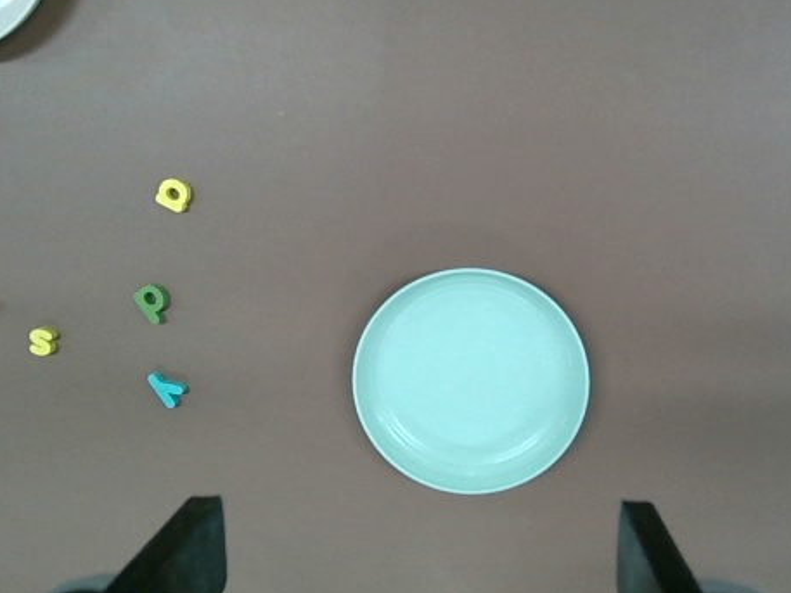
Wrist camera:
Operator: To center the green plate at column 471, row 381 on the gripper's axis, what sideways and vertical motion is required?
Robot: It's 15 mm right and 83 mm down.
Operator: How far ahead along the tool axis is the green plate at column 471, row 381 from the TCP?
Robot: Estimated 413 mm.
